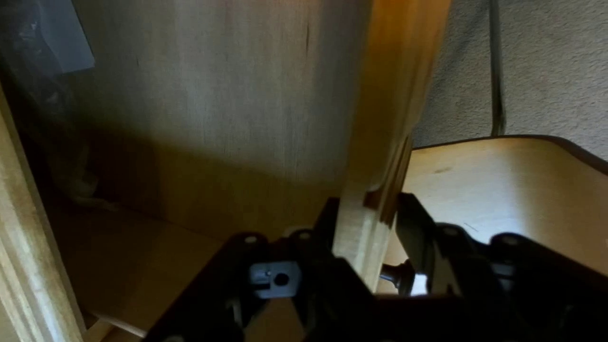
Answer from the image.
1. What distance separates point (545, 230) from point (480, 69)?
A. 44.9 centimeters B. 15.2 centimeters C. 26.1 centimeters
A
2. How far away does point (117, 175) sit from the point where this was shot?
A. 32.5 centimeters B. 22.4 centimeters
A
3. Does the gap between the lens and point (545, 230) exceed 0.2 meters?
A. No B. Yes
B
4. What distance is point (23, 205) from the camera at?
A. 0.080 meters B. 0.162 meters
B
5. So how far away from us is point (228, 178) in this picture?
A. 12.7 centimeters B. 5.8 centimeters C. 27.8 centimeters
C
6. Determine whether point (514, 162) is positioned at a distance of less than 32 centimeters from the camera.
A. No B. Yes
A
